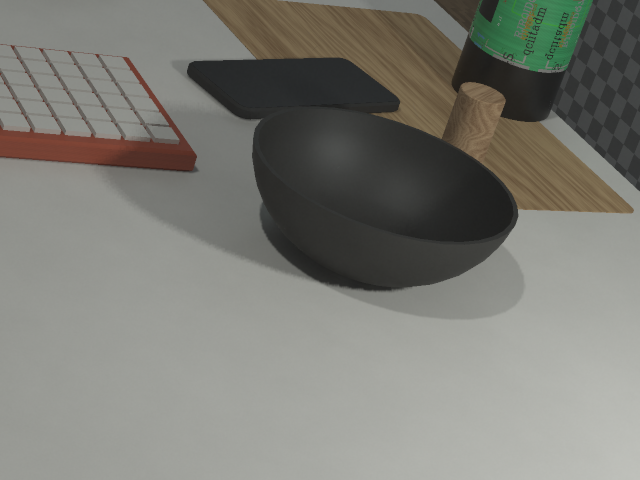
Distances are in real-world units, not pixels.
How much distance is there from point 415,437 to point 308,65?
1.453ft

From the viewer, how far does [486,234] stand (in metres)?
1.187

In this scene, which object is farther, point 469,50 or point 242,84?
point 469,50

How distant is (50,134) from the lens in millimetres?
1174

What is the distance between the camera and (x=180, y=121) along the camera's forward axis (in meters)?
1.279

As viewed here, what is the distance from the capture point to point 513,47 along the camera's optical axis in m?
1.426

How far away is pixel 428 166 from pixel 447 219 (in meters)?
0.038

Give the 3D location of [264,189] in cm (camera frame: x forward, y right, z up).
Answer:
(113.3, -3.1, 2.8)

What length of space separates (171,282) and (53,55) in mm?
241

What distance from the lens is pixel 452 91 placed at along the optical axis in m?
1.464

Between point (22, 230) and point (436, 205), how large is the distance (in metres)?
0.268

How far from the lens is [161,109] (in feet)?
4.105

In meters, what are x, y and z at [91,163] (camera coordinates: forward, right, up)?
(1.186, -0.134, 0.045)

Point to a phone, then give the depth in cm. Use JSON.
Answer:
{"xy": [291, 85], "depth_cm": 136.2}

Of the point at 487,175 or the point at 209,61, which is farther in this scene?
the point at 209,61

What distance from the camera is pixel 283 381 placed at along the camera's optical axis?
103.4cm

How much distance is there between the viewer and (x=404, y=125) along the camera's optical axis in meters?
1.235

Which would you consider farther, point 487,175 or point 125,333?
point 487,175
